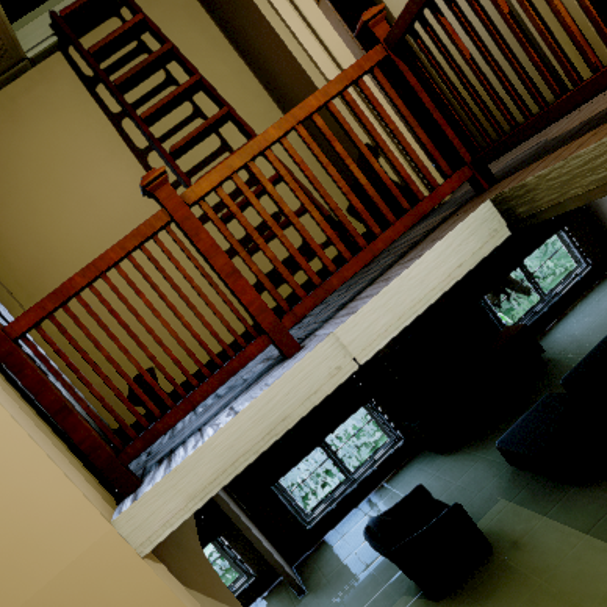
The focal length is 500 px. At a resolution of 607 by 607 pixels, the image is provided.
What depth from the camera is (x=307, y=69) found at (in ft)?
12.6

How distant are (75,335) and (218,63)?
255 centimetres

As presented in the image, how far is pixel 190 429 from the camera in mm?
2699

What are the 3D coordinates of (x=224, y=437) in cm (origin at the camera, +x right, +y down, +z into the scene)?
(-34, 58, 207)

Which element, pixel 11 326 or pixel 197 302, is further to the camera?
pixel 197 302

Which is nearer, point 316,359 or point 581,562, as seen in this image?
point 316,359

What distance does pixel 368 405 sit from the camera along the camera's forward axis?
7445mm

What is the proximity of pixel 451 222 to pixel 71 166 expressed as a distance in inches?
118

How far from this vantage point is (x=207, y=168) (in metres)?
4.29

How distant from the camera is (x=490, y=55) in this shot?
7.70ft

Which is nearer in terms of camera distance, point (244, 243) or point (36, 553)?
point (36, 553)

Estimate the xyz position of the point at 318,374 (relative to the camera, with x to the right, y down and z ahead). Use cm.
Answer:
(6, 33, 221)

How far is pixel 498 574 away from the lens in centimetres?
442

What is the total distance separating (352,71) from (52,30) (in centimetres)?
267

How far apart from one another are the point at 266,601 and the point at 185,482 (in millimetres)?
5623

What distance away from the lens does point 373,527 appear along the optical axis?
4.76 metres

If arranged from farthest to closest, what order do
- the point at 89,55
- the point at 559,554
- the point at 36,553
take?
the point at 559,554
the point at 89,55
the point at 36,553

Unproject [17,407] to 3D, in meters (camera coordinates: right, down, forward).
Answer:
(-1.21, 0.45, 2.01)

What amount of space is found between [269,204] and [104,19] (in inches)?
76.2

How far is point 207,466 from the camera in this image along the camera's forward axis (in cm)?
204

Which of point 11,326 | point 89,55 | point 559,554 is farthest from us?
point 559,554

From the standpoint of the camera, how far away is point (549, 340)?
791cm

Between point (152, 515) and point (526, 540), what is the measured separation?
4003mm
